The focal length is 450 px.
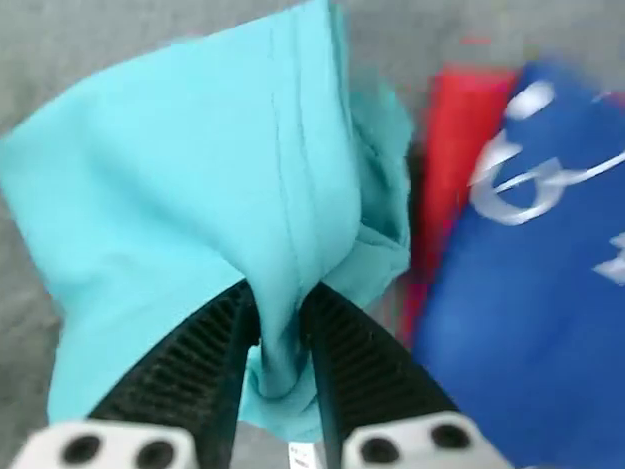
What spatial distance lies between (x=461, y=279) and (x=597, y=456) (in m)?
0.10

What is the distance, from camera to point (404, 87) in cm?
20.9

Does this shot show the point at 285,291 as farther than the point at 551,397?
No

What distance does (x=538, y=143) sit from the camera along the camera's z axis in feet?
0.58

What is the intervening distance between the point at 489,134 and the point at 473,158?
1.2 cm

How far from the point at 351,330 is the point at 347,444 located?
38mm

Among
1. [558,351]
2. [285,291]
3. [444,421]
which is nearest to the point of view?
[444,421]

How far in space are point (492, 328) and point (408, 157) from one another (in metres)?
0.08

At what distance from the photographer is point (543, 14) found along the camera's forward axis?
0.20 m

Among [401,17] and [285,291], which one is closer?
[285,291]

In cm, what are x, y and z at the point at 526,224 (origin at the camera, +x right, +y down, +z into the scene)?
(8.4, -0.4, 18.0)

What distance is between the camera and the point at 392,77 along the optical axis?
0.21 meters

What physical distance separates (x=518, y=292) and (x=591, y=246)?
3.3 cm

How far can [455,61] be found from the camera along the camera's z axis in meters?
0.21

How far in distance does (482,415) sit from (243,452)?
118mm

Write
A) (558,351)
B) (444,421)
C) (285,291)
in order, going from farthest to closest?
(558,351)
(285,291)
(444,421)

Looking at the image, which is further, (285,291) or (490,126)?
(490,126)

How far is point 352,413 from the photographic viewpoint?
0.09m

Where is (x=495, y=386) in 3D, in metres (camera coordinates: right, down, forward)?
(0.075, 0.062, 0.188)

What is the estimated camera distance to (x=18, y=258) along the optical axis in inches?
8.69

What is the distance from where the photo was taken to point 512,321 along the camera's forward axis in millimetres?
184

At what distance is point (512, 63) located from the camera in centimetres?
20.5

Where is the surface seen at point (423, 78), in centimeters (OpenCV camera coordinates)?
(5.1, -7.1, 20.8)
